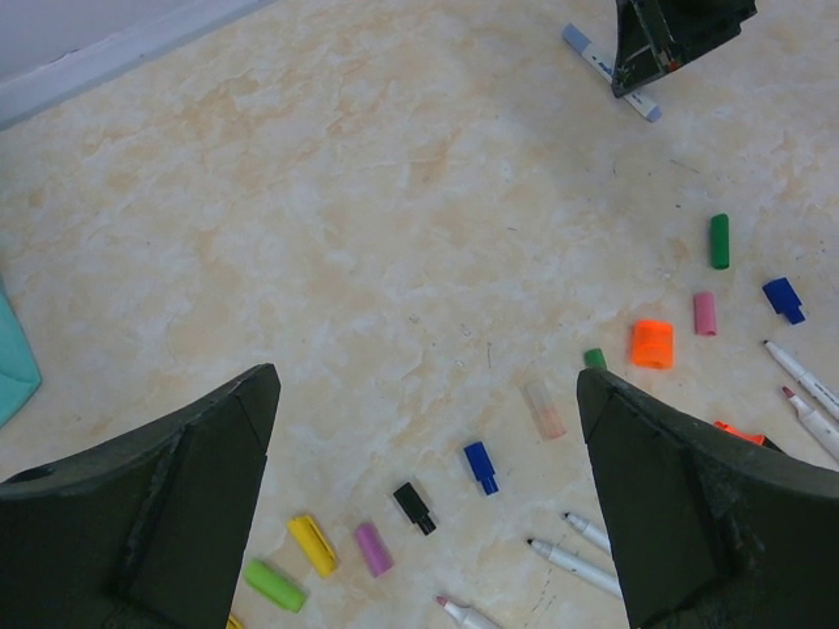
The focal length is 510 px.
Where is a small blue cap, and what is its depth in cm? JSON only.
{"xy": [476, 452], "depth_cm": 33.4}
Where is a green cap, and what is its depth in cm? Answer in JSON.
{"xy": [260, 577], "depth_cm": 31.6}
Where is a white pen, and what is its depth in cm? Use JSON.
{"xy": [560, 557], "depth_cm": 31.1}
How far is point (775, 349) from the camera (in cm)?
35.2
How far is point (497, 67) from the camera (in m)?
0.46
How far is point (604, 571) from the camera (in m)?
0.31
